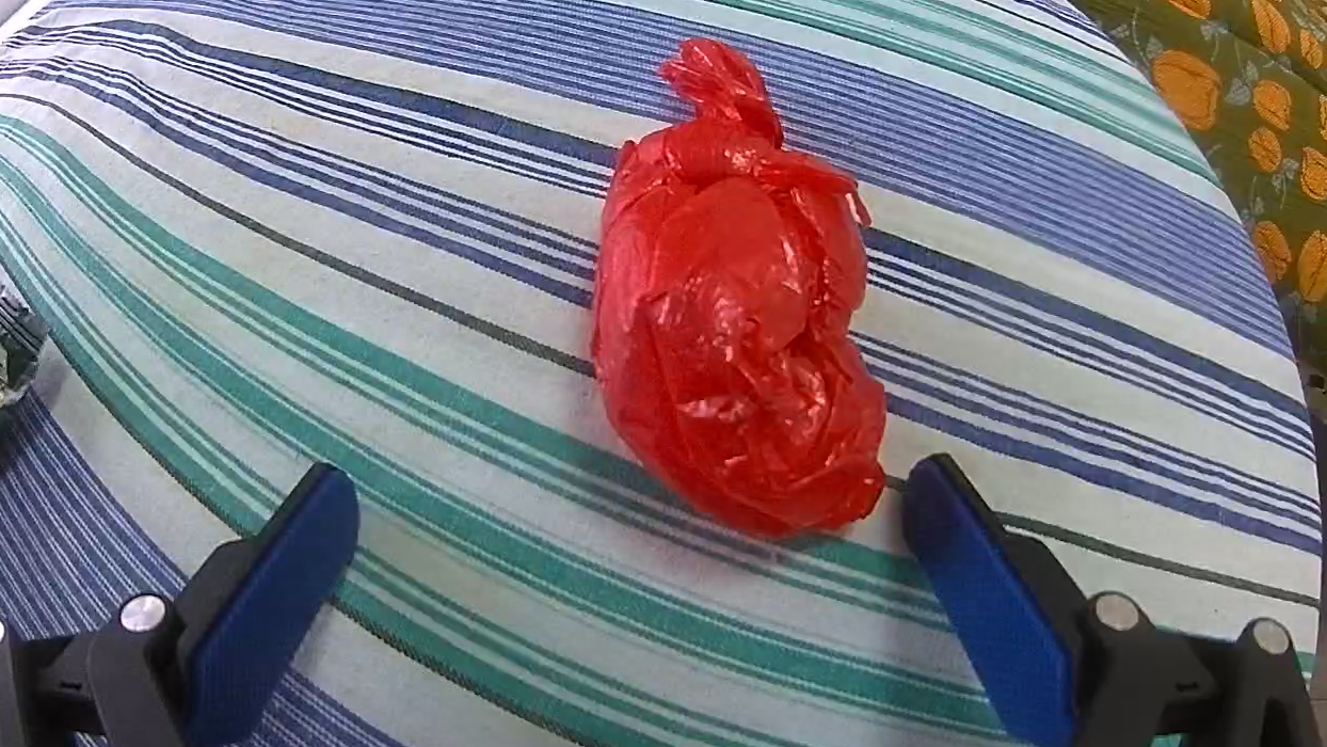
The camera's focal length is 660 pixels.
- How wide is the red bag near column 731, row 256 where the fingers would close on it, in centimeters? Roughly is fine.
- About 5 cm across.
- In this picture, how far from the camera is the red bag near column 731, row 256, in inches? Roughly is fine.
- I'd say 4 in.
